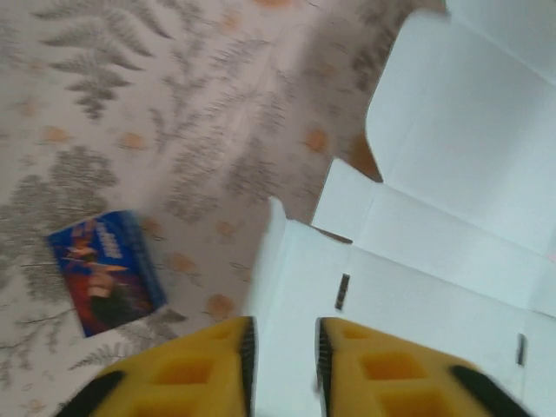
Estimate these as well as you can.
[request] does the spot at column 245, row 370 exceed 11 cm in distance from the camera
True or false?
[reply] False
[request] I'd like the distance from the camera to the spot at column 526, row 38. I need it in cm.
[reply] About 21.7 cm
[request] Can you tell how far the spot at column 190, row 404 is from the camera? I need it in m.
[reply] About 0.057 m
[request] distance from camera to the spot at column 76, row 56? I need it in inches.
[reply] About 9.6 in
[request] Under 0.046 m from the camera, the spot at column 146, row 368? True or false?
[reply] False
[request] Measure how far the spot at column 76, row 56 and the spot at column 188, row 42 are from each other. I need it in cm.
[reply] About 8.3 cm
